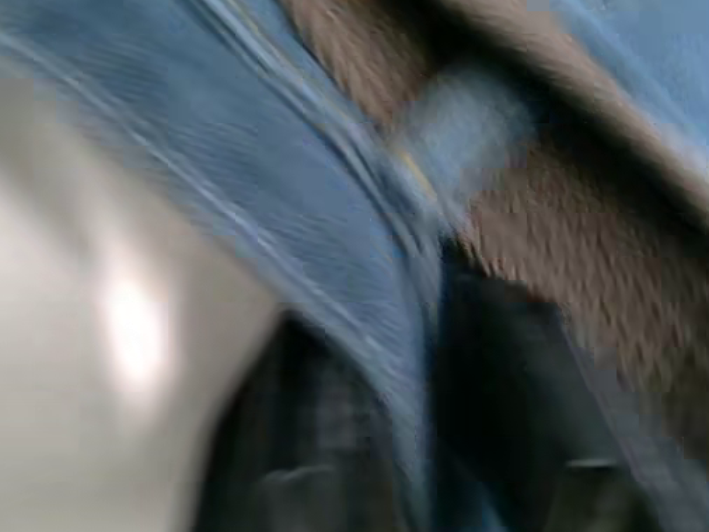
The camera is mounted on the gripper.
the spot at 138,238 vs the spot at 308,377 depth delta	2 cm
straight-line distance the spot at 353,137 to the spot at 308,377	3 cm
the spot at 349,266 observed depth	7 cm
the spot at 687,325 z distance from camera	8 cm
